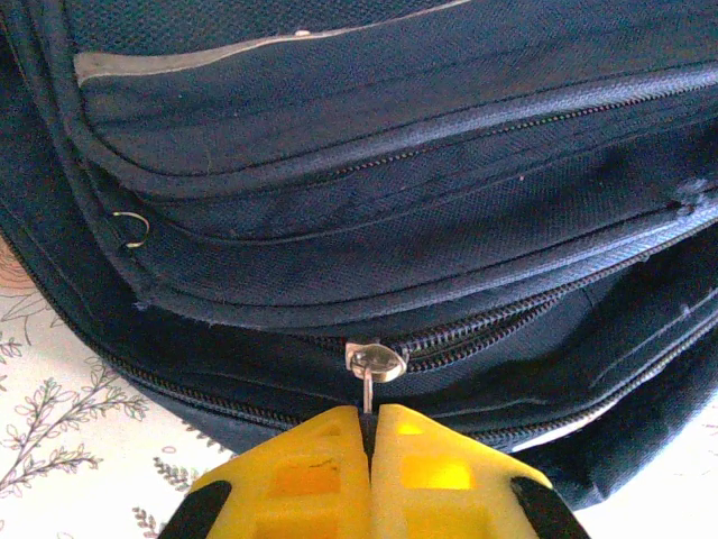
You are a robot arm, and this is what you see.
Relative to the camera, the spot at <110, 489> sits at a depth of 6.3 inches.
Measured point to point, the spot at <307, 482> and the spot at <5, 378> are 6.1 inches apart.
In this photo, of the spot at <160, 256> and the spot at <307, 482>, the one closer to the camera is the spot at <307, 482>.
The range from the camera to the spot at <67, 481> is 6.3 inches.
